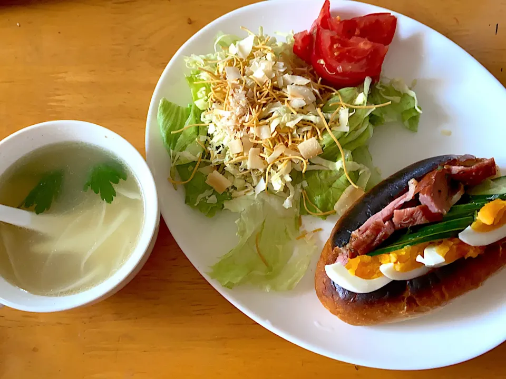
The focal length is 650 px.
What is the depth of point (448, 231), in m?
0.39
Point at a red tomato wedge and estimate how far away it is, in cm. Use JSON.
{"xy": [346, 58], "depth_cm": 43.3}
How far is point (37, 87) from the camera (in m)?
0.47
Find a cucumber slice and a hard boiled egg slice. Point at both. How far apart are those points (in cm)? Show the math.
Cucumber slice: at (427, 234), depth ≈ 38.6 cm
Hard boiled egg slice: at (353, 280), depth ≈ 38.7 cm
Offset across the image ≈ 5.2 cm
Depth offset = 38.7 - 38.6 = 0.1 cm
Straight-line distance = √(offset across the image² + depth offset²) = √(5.2² + 0.1²) = 5.2 cm
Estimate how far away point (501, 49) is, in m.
0.47
